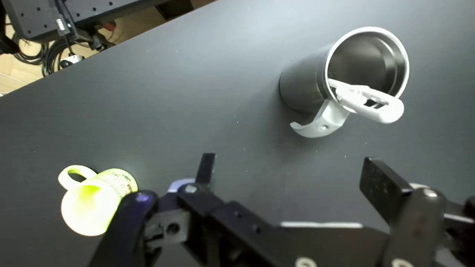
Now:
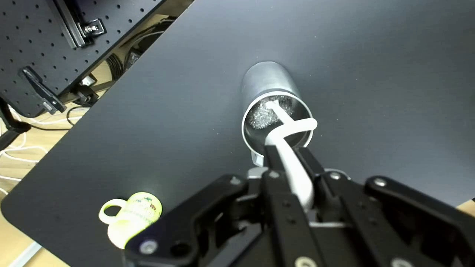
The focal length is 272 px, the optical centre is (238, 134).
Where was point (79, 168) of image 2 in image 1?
[56, 115]
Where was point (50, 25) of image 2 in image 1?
out of view
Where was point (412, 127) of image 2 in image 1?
[434, 175]
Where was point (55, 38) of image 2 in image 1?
out of view
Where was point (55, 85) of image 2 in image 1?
[77, 11]
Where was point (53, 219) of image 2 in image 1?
out of view
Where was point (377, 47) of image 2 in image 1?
[419, 82]
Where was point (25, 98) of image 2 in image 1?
[33, 12]
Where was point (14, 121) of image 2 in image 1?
[4, 35]
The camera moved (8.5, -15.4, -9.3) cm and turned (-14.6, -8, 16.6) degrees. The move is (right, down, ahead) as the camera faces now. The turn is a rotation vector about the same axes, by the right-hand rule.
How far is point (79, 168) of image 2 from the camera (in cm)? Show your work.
In image 1: (56, 115)
Lens distortion: small
Corrected for the turn = (56, 115) rotated by (14.6, 8, -16.6) degrees = (95, 94)
Shift in y = 94 - 168 = -74 px
Pixels from centre = 94 - 134 = -40 px
Depth = (focal length * move down - pixels from centre * move ahead) / shift = (272 * (-15.4) - (-40) * (-9.3)) / (-74) = (-4188.8 - 372) / (-74) = -4560.8 / (-74) = 61.6 cm
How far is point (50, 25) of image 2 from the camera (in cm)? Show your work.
In image 1: out of view, so can't triangulate
Depth by eye ~ 50.6 cm
